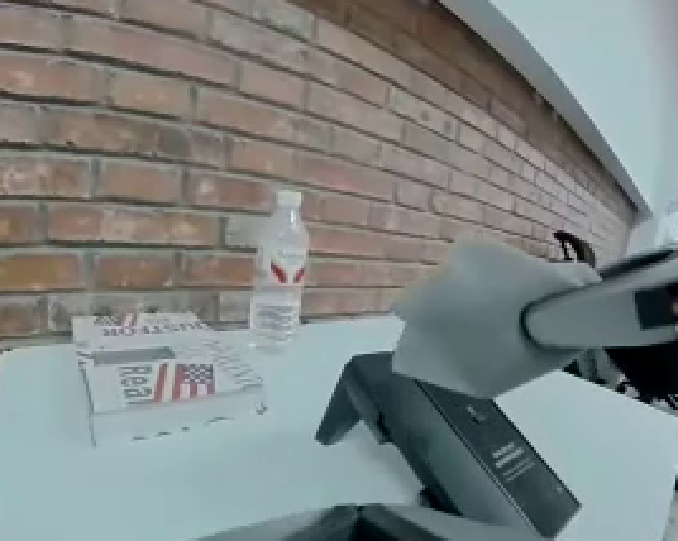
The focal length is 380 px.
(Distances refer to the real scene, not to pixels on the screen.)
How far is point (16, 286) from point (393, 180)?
0.67m

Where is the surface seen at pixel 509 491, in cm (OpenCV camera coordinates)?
(12.1, 15.4, 22.7)

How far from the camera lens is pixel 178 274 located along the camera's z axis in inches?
21.36

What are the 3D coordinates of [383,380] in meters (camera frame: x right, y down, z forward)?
(0.034, 0.084, 0.283)

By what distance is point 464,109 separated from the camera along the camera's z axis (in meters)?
0.89

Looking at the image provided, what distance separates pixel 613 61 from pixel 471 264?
154.5 cm

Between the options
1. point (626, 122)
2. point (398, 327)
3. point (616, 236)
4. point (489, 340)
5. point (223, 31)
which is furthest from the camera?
point (616, 236)

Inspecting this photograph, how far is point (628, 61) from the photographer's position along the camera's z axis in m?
1.30

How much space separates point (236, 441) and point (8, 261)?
0.37 metres

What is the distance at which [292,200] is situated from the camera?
0.51 metres

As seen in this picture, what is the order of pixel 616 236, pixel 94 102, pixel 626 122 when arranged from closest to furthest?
pixel 94 102 → pixel 626 122 → pixel 616 236

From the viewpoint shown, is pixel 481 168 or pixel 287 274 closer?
pixel 287 274

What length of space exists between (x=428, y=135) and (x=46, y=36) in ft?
2.34

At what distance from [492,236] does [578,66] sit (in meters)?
0.58

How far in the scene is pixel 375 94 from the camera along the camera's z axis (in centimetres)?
71.2

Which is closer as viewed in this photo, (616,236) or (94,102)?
(94,102)

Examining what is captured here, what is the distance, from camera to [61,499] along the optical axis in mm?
205

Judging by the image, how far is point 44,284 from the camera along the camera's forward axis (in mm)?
426

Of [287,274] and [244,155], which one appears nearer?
[287,274]

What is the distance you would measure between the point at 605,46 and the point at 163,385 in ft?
5.30

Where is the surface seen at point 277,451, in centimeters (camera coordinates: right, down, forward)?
(-5.6, 16.0, 31.4)

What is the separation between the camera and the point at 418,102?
787mm

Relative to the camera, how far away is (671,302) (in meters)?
0.14
